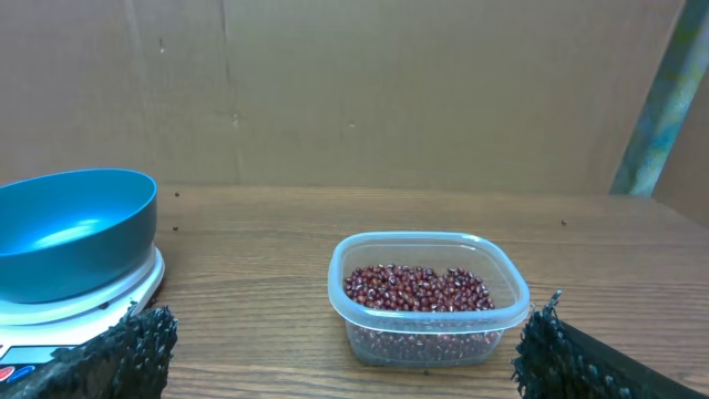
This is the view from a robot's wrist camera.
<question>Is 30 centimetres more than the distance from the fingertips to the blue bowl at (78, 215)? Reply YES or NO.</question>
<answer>NO</answer>
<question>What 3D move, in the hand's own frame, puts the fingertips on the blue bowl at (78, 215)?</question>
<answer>30.6 centimetres to the left, 11.1 centimetres down, 27.8 centimetres forward</answer>
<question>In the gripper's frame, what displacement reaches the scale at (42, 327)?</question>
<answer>25.7 centimetres to the left, 14.9 centimetres down, 15.1 centimetres forward</answer>
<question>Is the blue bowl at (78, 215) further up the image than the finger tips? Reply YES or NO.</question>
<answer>YES</answer>
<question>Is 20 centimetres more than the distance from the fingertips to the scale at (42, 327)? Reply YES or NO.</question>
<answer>NO</answer>
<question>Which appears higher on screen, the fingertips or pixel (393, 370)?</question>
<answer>the fingertips</answer>
